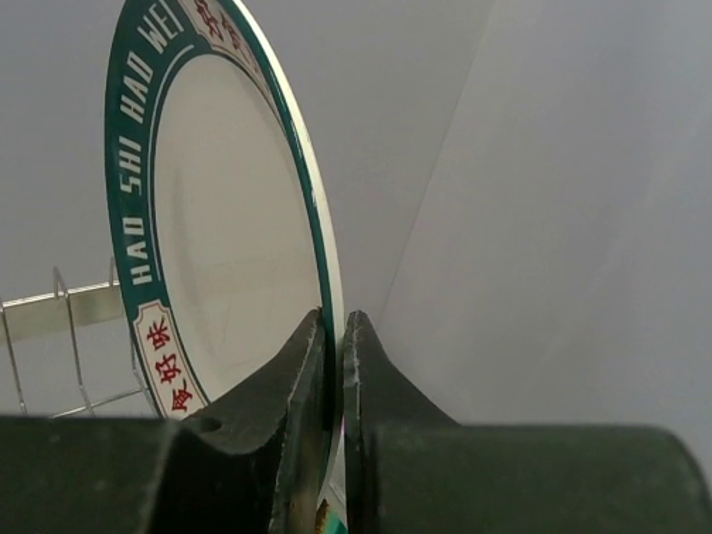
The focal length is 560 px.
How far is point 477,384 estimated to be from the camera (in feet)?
2.336

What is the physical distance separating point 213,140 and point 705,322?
463mm

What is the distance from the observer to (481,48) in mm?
608

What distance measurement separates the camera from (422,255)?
743 mm

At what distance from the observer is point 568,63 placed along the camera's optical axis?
0.533m

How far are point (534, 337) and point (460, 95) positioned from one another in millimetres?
292

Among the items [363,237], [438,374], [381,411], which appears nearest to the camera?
[381,411]

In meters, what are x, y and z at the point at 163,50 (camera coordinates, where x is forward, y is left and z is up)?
(0.209, 0.073, 0.082)

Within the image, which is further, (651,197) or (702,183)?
(651,197)

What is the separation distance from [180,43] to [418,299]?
0.599 metres

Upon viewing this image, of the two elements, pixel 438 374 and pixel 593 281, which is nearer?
pixel 593 281

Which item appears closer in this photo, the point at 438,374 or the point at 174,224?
the point at 174,224

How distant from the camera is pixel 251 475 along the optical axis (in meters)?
0.046

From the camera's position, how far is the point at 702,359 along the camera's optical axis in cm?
49.1

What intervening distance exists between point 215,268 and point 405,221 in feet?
1.707

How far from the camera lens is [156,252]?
262 millimetres

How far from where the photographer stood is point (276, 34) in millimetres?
468

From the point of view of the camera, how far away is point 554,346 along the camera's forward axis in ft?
2.004

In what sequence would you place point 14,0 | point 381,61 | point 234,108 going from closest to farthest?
point 234,108 < point 14,0 < point 381,61

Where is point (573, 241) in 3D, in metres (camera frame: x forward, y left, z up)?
(0.566, -0.224, 0.026)

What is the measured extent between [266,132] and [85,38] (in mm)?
273

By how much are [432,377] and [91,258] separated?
1.560 feet

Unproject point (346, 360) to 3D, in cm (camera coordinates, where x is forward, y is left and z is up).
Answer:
(10.9, 0.2, -1.8)
